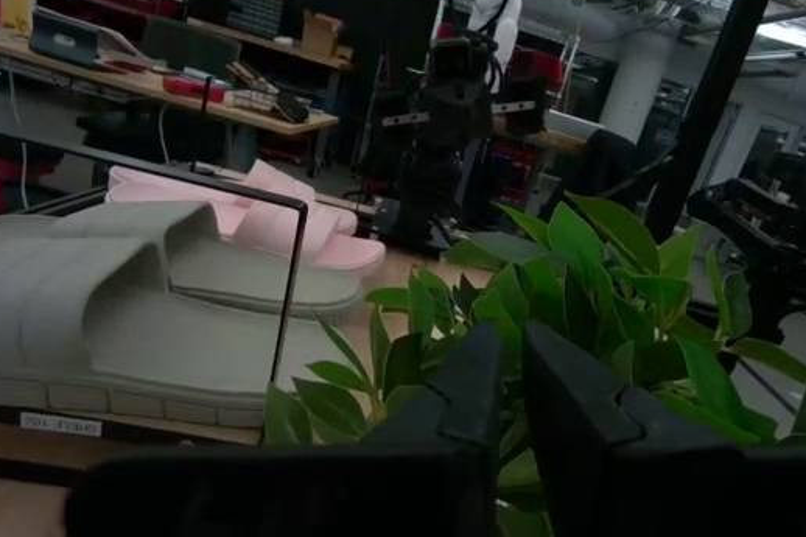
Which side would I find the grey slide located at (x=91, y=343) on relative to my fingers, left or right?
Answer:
Left
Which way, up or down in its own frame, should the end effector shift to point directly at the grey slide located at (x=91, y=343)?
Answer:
Down
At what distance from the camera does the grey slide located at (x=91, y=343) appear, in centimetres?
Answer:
25.5 centimeters
